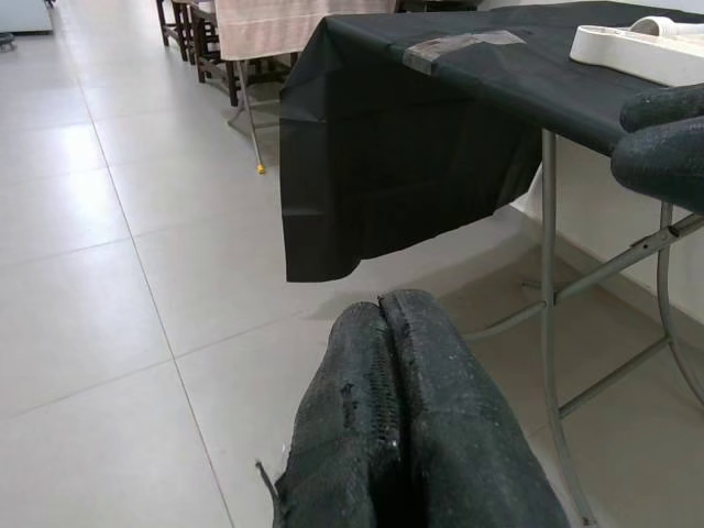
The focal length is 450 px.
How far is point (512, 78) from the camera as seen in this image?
1.603ft

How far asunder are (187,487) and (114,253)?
755 millimetres

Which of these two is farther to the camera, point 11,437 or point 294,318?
point 294,318

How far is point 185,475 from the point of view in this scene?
32.37 inches

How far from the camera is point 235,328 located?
3.584ft

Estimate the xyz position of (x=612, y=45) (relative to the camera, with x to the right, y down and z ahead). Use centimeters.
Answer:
(30.5, -26.8, 54.0)

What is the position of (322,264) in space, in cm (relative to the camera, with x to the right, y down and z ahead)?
(-8.5, -0.5, 105.4)

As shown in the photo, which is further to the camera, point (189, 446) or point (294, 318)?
point (294, 318)

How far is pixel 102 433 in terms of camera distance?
87.1 cm

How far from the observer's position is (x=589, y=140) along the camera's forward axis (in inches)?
15.90

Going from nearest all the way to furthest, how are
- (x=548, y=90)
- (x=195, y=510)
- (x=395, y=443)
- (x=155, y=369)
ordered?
1. (x=395, y=443)
2. (x=548, y=90)
3. (x=195, y=510)
4. (x=155, y=369)

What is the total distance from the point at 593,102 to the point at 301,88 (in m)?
0.495

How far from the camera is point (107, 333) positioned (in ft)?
3.462

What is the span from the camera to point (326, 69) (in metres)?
0.749

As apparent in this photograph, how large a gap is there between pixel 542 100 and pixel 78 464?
3.144ft

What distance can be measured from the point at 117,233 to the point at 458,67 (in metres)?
1.204

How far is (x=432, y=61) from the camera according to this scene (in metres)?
0.539

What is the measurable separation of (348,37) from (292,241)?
46.6cm

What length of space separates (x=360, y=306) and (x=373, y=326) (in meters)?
0.011

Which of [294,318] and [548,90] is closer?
[548,90]

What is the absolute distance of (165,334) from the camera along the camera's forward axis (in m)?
1.064

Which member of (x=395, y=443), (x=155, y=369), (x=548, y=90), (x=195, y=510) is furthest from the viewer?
(x=155, y=369)

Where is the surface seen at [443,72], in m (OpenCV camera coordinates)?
(0.100, -0.230, 0.527)
